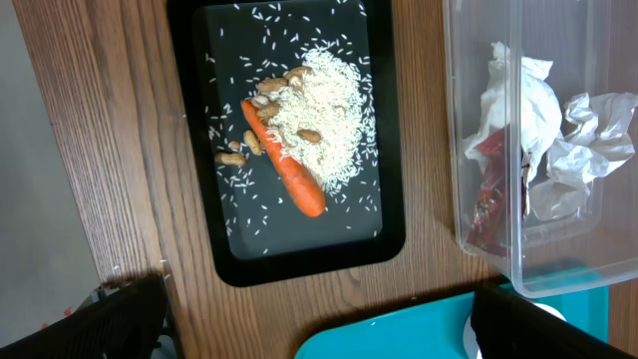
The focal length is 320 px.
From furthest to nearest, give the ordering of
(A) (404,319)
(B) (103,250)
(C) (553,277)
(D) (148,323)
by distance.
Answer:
(A) (404,319), (B) (103,250), (C) (553,277), (D) (148,323)

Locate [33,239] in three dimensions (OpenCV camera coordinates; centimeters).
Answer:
(-26.7, 5.5, 29.8)

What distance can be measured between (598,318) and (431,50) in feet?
1.345

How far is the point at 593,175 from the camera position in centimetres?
31.7

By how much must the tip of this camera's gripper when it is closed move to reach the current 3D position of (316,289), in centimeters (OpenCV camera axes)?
(-0.4, 8.8, 26.4)

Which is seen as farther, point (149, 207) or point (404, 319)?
point (404, 319)

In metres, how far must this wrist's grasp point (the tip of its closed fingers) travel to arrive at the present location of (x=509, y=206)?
0.231

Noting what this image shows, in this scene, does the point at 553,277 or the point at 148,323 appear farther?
the point at 553,277

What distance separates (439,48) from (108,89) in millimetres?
321

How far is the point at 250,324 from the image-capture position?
0.354m

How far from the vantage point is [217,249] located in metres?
0.327

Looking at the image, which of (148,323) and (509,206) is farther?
(509,206)

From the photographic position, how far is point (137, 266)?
1.052 ft

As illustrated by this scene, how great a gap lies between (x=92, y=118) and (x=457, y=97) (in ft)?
1.159

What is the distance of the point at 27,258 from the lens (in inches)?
11.79

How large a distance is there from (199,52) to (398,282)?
0.319m

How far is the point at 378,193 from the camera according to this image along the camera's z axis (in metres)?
0.348

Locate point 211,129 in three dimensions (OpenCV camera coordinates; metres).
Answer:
(-0.103, -0.049, 0.307)

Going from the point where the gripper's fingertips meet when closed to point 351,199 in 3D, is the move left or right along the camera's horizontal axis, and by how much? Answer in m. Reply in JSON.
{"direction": "right", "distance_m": 0.033}

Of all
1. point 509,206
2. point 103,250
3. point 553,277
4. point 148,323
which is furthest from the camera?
point 103,250

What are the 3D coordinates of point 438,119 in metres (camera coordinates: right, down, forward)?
(0.126, -0.066, 0.346)

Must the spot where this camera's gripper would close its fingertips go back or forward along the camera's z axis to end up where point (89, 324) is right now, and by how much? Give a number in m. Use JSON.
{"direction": "back", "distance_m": 0.030}

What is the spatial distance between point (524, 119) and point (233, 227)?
0.310 m

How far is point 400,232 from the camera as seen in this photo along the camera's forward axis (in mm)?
359

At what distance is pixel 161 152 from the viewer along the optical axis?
0.999ft

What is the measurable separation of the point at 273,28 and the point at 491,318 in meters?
0.293

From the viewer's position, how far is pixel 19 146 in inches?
11.16
